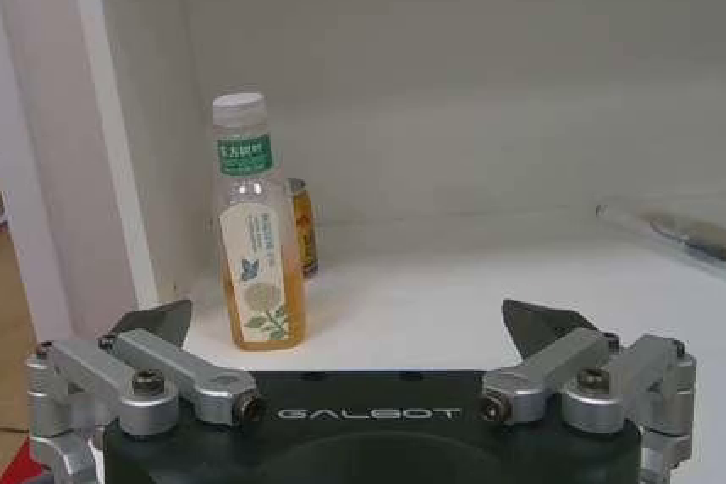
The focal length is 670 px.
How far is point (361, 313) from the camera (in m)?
0.578
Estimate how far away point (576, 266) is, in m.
0.619
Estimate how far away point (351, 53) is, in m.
0.725
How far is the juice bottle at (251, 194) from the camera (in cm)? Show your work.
Real size ≈ 20.4 cm
Edge pixels: (239, 93), (271, 348)
Size in pixels = √((271 − 239)² + (348 − 93)²) = 257 px
Distance = focal length × real size ÷ size in pixels = 670 × 20.4 ÷ 257 = 53.2 cm
